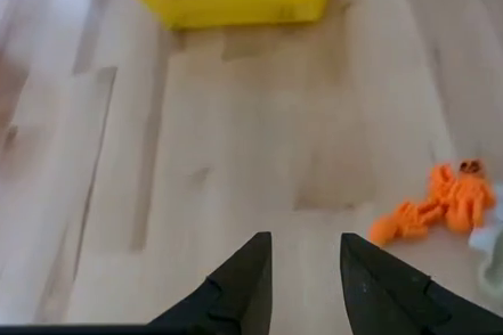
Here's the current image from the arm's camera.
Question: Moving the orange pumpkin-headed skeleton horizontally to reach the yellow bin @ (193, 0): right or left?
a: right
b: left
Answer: b

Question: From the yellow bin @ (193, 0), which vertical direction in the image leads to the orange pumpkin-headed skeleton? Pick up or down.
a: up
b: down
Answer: b

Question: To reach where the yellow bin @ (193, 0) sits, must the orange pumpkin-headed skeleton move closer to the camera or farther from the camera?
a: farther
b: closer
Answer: a

